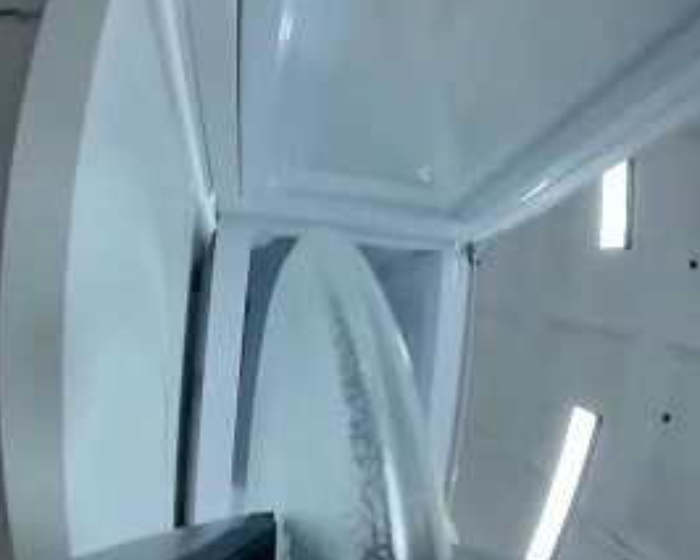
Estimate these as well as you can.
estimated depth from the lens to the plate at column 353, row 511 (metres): 0.07
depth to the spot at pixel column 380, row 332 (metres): 0.09
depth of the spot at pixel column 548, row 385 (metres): 3.61
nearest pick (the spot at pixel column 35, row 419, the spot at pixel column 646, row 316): spot at pixel column 35, row 419
